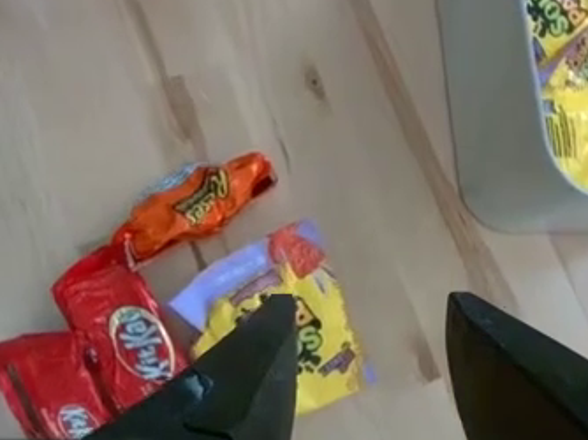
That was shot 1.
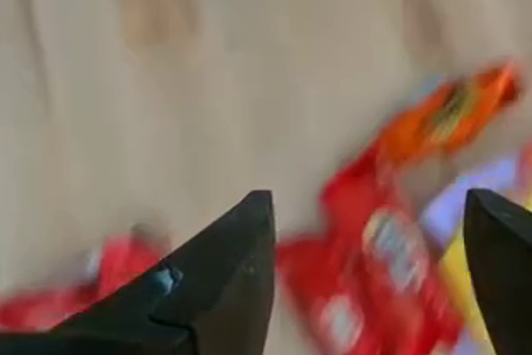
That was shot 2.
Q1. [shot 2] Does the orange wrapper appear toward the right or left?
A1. right

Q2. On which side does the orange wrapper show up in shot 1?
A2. left

